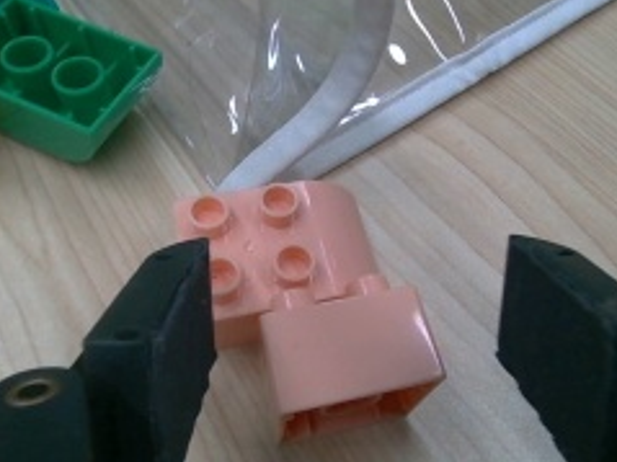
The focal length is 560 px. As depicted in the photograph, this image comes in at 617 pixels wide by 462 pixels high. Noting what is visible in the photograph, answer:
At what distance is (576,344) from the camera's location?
0.246 feet

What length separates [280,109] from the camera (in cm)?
17.3

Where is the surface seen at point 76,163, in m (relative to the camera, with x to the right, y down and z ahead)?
(-0.065, -0.019, 0.158)

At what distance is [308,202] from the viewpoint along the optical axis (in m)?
0.13

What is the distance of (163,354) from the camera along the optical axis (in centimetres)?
6.9

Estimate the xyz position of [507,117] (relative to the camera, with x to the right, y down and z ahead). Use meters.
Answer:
(0.063, -0.036, 0.178)

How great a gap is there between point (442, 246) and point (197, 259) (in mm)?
85

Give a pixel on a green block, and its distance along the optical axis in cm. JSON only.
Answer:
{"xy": [55, 76], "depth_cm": 14.3}

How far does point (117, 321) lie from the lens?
70 millimetres

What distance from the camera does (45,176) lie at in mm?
155

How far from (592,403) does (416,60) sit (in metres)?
0.14

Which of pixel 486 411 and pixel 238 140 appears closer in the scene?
pixel 486 411

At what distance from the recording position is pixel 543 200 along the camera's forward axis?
0.16 metres

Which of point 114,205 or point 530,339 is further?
point 114,205

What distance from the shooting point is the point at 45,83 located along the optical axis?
147 mm

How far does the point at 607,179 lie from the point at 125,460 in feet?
0.51

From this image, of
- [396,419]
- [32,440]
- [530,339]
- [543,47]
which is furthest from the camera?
[543,47]

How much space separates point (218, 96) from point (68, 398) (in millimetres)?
127

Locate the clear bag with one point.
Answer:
(373,70)

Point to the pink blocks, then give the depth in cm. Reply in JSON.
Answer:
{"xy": [308, 298], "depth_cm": 12.0}
